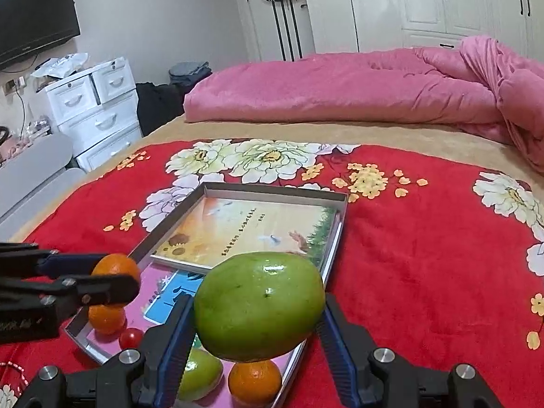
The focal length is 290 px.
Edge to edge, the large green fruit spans 4.8 centimeters.
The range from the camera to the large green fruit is 9.1 centimeters.
